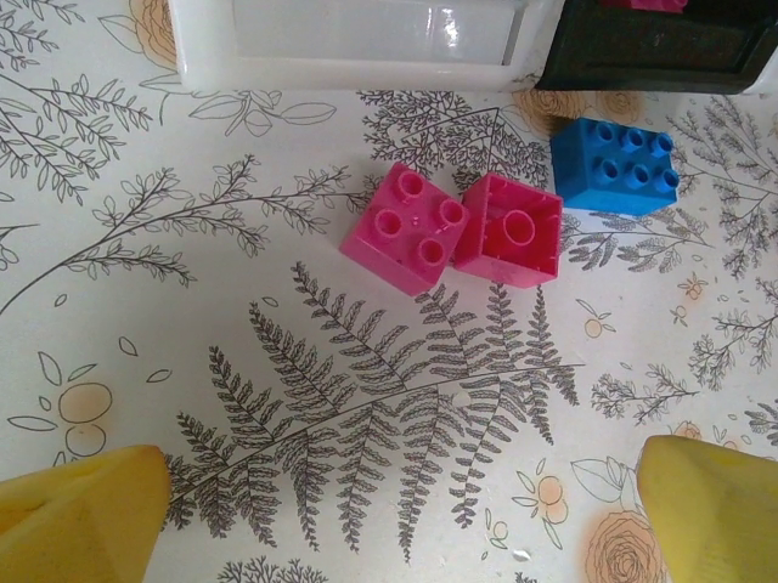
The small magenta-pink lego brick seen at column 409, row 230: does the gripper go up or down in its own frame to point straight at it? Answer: Up.
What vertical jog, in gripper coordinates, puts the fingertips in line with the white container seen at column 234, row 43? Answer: Up: 7.7 centimetres.
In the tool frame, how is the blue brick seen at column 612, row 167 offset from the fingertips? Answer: Right: 8.4 centimetres / up: 3.5 centimetres / forward: 12.0 centimetres.
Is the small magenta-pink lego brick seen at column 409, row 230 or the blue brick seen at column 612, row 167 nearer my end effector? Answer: The small magenta-pink lego brick.
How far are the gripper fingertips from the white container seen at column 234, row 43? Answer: 11.5 centimetres.
